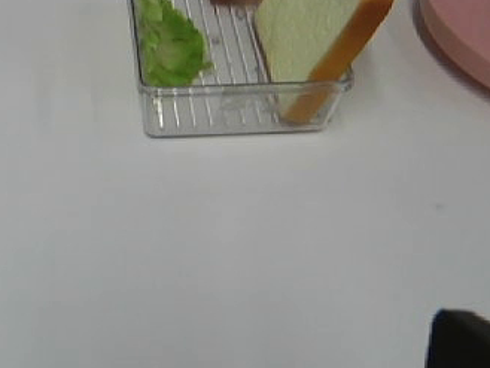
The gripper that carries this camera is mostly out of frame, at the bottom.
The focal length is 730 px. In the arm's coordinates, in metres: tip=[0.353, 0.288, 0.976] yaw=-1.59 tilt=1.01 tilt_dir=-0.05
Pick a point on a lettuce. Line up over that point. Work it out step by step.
Lettuce: at (164, 27)
Going straight down, the gripper lands: below the image
Error right in the image ~ 0.031 m
Error up in the image ~ 0.358 m
Image right, in the arm's axes = (cos(yaw), sin(yaw)) = (cos(-1.59), sin(-1.59)) = (-0.019, -1.000)
Image up, in the arm's axes = (-sin(yaw), cos(yaw)) = (1.000, -0.019)
Move = error right * image right + error up * image up = 0.031 * (-0.019, -1.000) + 0.358 * (1.000, -0.019) = (0.357, -0.038) m
Goal = tip + move = (0.353, 0.288) + (0.357, -0.038) = (0.710, 0.250) m
Length of the move = sqrt(0.357**2 + (-0.038)**2) = 0.359 m
Lined up before the move (within 0.02 m)? 0.359 >= 0.02, so no
